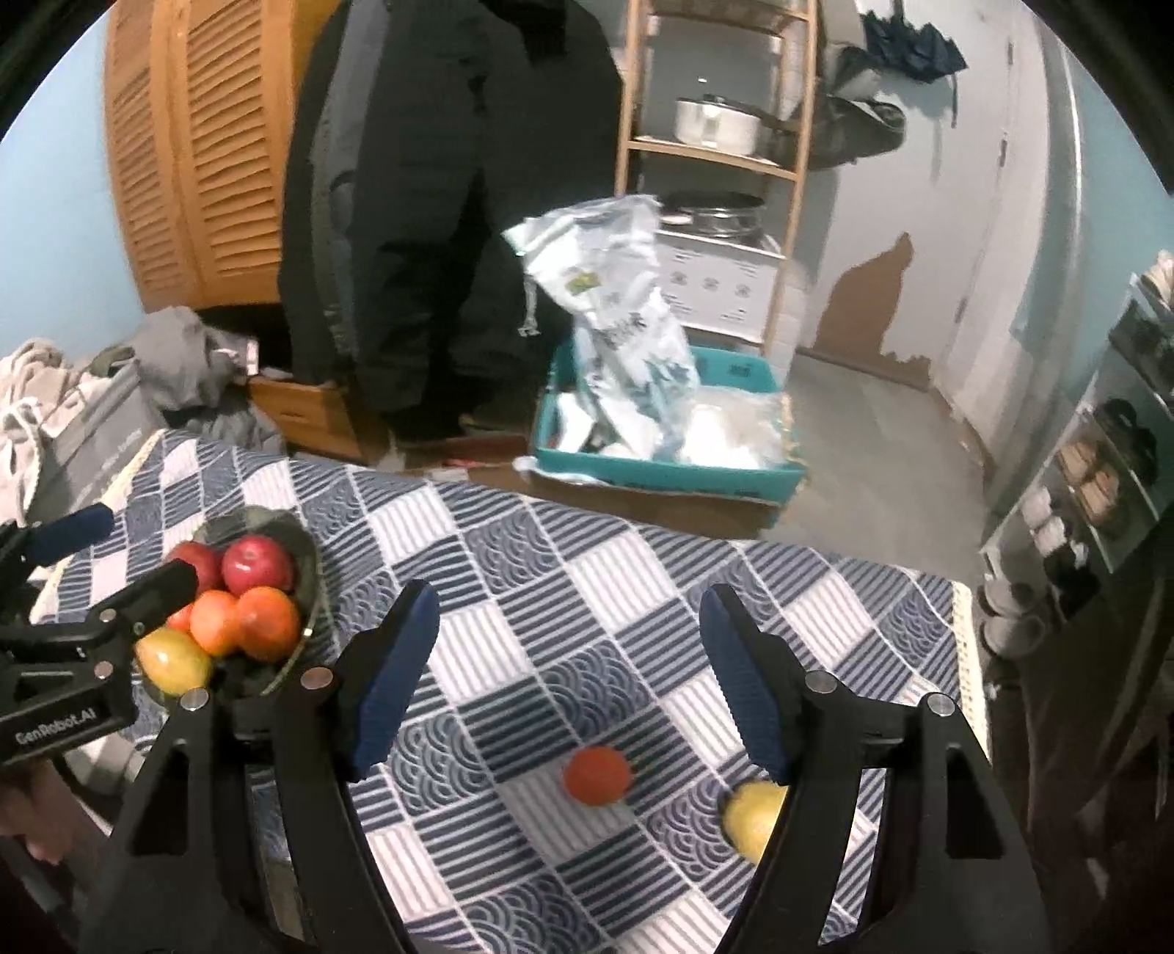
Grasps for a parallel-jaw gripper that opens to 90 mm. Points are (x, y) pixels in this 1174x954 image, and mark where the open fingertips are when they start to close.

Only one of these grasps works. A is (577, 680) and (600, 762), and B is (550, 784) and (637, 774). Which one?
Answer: B

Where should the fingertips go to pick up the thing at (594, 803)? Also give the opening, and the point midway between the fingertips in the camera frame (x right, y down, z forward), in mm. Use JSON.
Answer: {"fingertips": [[560, 750], [629, 806]], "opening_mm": 68, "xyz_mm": [19, 220, 274]}

